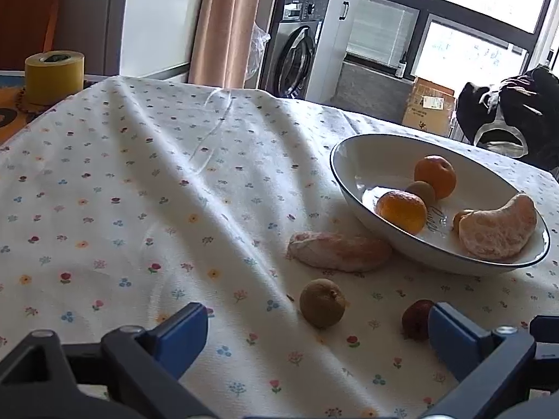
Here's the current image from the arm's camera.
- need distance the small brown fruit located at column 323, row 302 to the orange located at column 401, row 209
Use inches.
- ~4.3 inches
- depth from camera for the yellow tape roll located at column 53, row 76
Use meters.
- 0.379 meters or so.
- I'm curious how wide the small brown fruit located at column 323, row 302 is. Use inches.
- That'd be about 1.0 inches.
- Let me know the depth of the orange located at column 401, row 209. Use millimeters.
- 296 millimeters or so.
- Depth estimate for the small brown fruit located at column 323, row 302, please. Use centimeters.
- Roughly 21.9 centimeters.
